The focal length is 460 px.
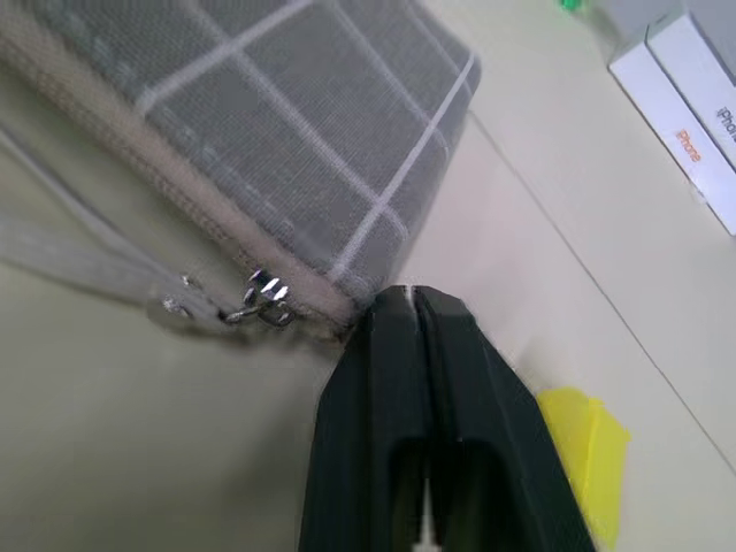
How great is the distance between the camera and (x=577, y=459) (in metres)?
0.11

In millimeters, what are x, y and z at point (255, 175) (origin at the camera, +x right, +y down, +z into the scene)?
(-19, -18, 81)

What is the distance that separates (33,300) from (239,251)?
3.4 cm

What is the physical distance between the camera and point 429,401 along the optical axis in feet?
0.21

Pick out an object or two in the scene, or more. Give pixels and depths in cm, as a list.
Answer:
- highlighter [582, 450]: 11.3 cm

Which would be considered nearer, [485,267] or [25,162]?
[25,162]

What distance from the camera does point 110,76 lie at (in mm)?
71

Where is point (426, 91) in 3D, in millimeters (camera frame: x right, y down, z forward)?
(18, -54, 132)

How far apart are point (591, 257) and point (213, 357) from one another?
0.597ft

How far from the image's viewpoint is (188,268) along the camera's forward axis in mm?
82

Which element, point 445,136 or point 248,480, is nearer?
point 248,480

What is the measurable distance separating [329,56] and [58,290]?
0.246ft

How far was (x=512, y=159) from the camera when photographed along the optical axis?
0.20 meters

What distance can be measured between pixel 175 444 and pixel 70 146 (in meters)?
0.06

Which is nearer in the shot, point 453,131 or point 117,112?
point 117,112

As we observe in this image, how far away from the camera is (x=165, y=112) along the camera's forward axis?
74 mm

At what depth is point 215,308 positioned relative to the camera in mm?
83

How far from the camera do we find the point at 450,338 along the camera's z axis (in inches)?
2.73
